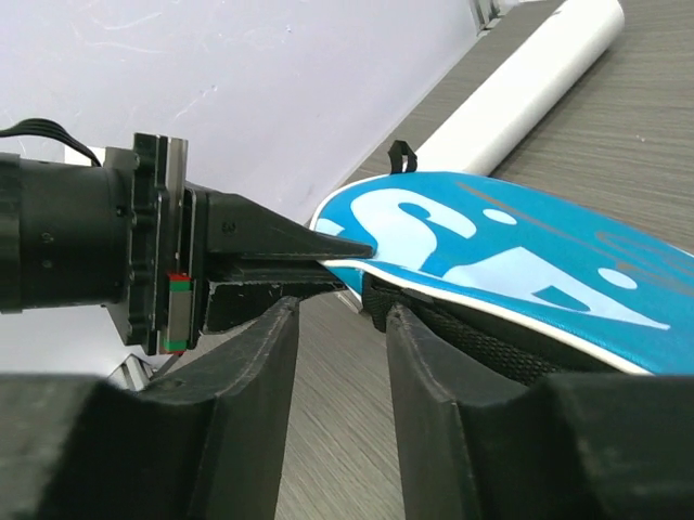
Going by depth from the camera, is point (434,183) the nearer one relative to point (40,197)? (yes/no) no
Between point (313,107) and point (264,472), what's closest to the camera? point (264,472)
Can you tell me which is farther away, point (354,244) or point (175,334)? point (354,244)
